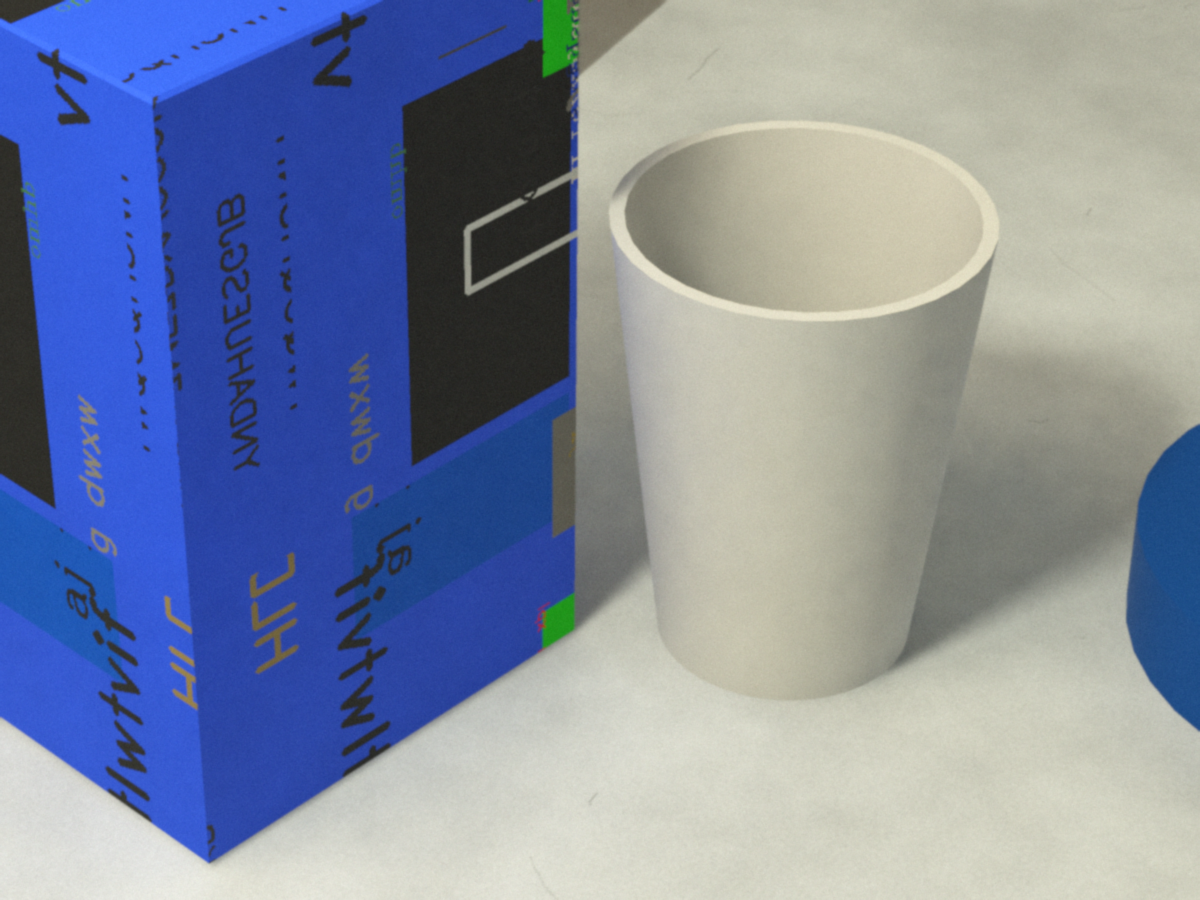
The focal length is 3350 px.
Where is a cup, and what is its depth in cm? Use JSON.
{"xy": [790, 403], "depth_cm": 62.8}
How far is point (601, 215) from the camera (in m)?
0.837
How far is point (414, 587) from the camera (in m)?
0.650
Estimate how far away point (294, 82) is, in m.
0.566
